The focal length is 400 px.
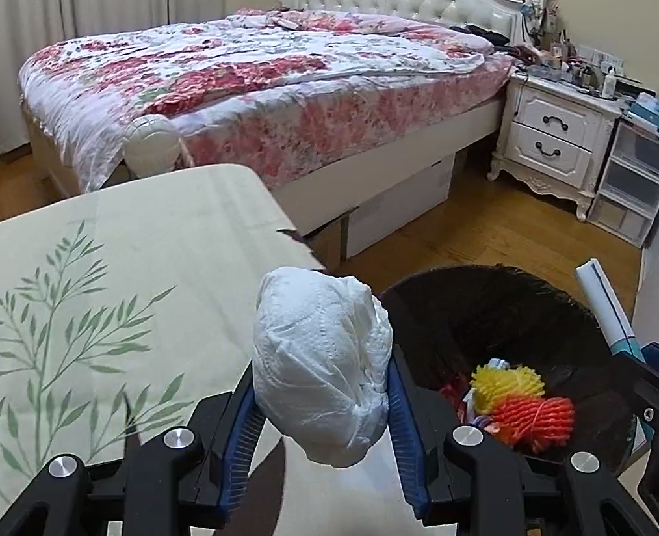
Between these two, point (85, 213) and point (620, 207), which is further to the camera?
point (620, 207)

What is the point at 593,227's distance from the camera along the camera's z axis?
5.147 ft

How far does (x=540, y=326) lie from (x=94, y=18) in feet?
10.013

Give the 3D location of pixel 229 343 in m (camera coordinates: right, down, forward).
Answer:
(-0.059, 0.045, 0.229)

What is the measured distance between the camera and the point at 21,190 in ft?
5.657

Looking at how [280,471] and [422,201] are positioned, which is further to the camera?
[422,201]

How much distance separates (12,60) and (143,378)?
2853mm

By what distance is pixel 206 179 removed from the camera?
392mm

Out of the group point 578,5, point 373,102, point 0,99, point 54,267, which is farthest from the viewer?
point 0,99

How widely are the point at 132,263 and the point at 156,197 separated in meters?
0.103

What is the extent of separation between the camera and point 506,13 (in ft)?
5.415

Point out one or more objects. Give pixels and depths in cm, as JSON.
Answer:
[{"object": "bin", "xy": [509, 308], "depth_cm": 40.8}, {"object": "floral quilt", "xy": [256, 87], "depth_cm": 73.4}, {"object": "white nightstand", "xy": [558, 139], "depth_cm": 149.6}, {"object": "crumpled white tissue wad", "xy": [321, 360], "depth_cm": 9.1}, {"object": "wrapper", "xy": [604, 305], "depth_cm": 15.3}]

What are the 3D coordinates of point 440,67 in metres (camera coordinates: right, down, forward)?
(0.372, -0.663, 1.170)

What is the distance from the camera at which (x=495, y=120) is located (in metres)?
1.673

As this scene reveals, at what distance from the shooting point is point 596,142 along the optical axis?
1.384m

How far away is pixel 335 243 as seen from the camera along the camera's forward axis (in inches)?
47.25

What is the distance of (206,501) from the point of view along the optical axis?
6.1cm

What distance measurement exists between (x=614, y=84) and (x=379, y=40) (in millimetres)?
1132
